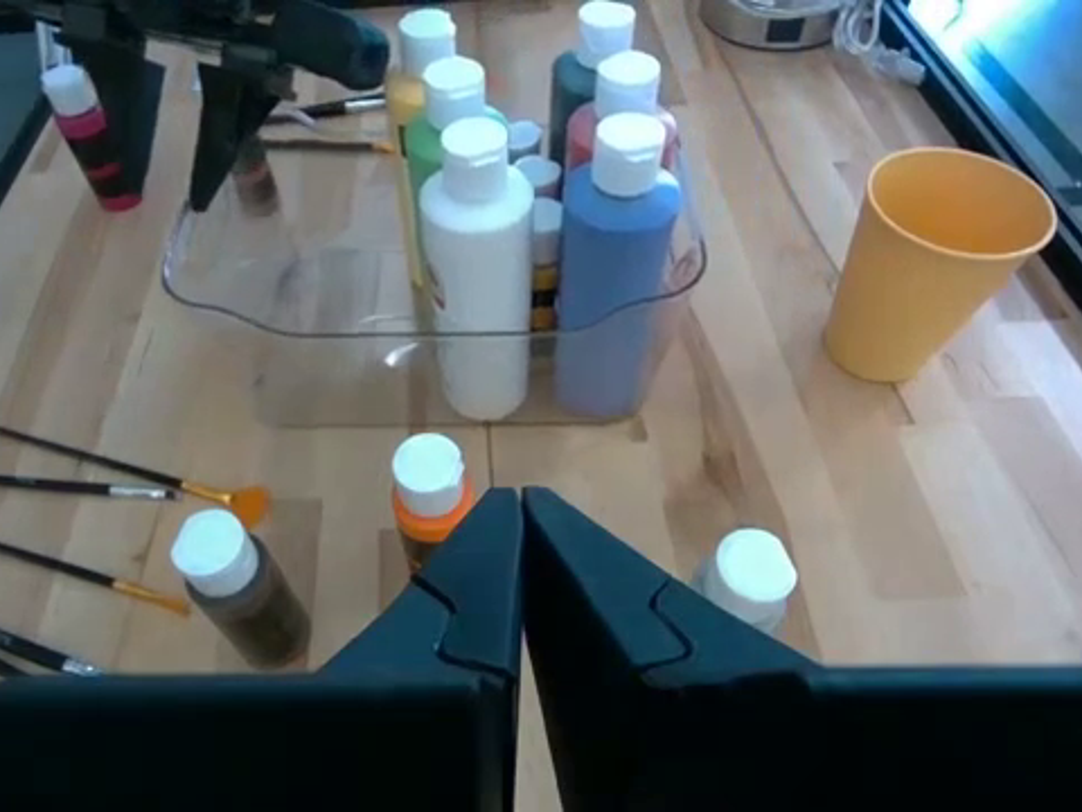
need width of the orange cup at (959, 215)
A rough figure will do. About 76 mm.
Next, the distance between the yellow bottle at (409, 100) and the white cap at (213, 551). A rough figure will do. About 215 mm.
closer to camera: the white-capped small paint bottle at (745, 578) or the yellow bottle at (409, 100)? The white-capped small paint bottle.
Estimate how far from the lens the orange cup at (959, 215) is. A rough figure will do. About 373 mm.
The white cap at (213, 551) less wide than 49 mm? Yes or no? Yes.
